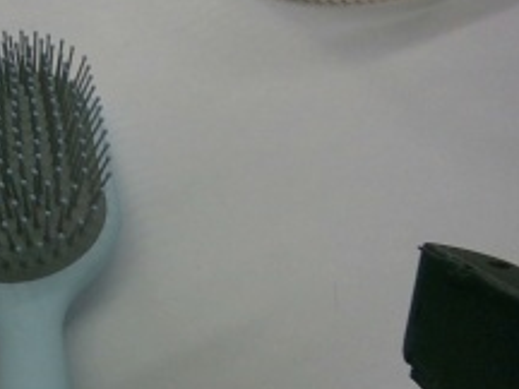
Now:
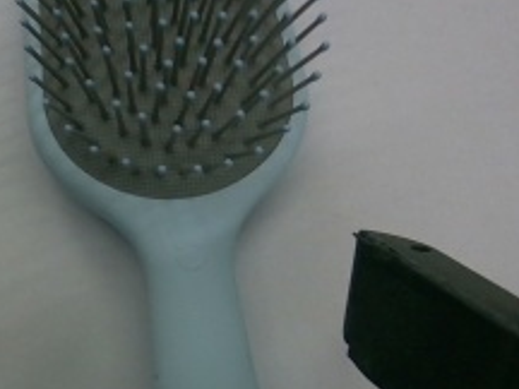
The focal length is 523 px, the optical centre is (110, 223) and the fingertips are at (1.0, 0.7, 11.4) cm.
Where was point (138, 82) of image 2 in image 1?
out of view
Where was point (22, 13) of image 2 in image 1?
out of view
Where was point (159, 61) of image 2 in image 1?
out of view
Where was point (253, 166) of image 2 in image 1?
[76, 257]
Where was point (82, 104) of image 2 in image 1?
out of view
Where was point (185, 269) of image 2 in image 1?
[23, 335]
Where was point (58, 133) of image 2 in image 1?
out of view
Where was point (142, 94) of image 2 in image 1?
out of view
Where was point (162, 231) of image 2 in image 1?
[6, 306]
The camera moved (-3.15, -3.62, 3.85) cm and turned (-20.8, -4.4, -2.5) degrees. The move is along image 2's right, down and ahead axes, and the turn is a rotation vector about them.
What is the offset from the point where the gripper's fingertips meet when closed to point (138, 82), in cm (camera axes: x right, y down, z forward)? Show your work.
Match in image 1: out of view, so can't triangulate
Depth by eye ≈ 12.5 cm
Right of the camera = (x − centre x) × depth / focal length = (138 − 110) × 12.5 / 523 = 0.7 cm
Down from the camera = (y − centre y) × depth / focal length = (82 − 223) × 12.5 / 523 = -3.4 cm
From the fingertips = (right, down, depth) − fingertips = (0.7, -3.4, 12.5) − (1.0, 0.7, 11.4) = (-0.3, -4.1, 1.1) cm
Would closing now pinch that exact spot? no
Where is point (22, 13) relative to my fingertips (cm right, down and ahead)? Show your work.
Match in image 1: out of view, so can't triangulate
Depth by eye ≈ 15.9 cm
Right of the camera = (x − centre x) × depth / focal length = (22 − 110) × 15.9 / 523 = -2.7 cm
Down from the camera = (y − centre y) × depth / focal length = (13 − 223) × 15.9 / 523 = -6.4 cm
From the fingertips = (right, down, depth) − fingertips = (-2.7, -6.4, 15.9) − (1.0, 0.7, 11.4) = (-3.7, -7.1, 4.5) cm
Would closing now pinch that exact spot? no
